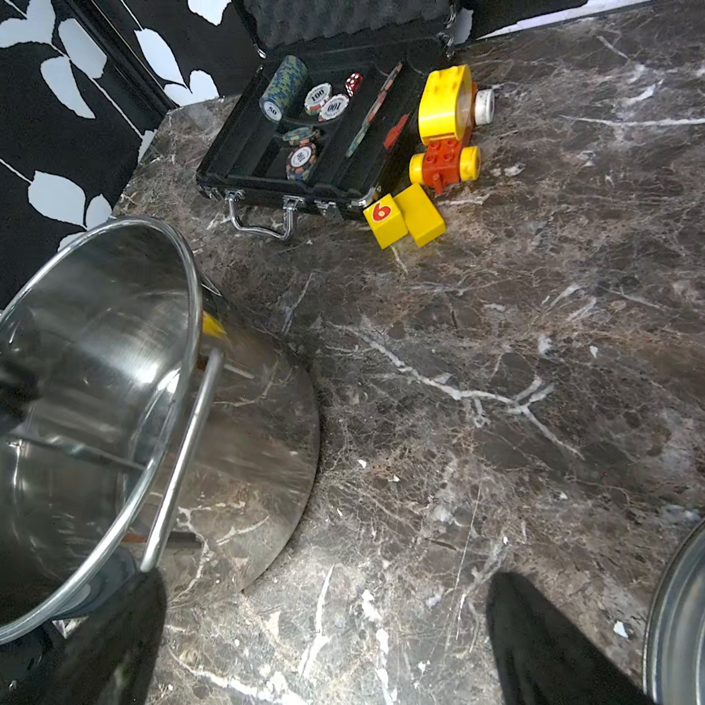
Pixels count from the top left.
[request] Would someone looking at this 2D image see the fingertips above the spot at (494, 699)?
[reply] yes
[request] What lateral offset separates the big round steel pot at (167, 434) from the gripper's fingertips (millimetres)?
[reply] left 73mm
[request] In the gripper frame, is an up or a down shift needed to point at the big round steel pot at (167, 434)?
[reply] down
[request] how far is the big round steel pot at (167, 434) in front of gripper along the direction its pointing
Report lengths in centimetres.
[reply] about 8.9cm
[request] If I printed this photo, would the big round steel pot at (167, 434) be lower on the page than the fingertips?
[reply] no
